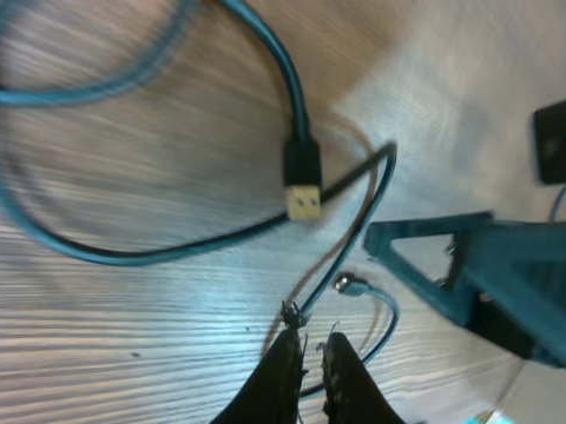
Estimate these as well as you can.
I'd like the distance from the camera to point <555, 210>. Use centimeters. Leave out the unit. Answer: 45.7
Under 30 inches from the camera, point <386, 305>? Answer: yes
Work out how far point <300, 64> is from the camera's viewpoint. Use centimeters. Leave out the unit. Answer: 18.1
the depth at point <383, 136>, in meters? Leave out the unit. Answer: 0.233
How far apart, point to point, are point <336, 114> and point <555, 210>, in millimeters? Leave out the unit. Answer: 410
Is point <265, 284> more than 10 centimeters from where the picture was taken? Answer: yes
